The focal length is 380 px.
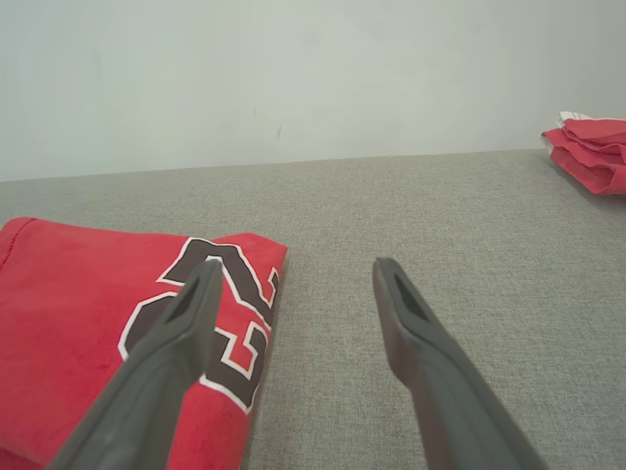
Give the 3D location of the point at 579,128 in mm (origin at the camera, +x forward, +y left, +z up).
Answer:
(375, -262, 105)

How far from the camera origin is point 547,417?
0.542ft

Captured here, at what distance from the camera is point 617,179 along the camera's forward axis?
0.282 m

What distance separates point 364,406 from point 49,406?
137mm

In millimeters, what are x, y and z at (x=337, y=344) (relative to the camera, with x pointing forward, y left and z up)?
(208, -14, -61)

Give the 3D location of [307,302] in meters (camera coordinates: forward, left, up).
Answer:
(0.236, 0.003, -0.042)

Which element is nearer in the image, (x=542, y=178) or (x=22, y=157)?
(x=542, y=178)

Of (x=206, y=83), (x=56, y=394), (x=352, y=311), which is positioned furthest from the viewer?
(x=206, y=83)

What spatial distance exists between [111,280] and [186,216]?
0.150 m

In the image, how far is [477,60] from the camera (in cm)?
54.9

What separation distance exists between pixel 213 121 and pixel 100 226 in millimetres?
330

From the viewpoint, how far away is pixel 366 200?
0.345 metres

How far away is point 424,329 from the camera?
0.083 metres

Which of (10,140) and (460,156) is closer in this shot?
(460,156)

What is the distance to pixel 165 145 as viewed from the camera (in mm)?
649

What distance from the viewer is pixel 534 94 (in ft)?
1.842

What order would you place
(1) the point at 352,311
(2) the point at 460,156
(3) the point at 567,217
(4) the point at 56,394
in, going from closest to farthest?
(4) the point at 56,394 → (1) the point at 352,311 → (3) the point at 567,217 → (2) the point at 460,156

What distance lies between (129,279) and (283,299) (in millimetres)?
91

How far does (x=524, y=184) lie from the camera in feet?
1.149

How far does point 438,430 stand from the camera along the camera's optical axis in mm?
64

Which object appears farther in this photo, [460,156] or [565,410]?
[460,156]

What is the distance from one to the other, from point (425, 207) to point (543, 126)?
1.263ft

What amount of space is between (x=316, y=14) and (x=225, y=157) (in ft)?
0.838
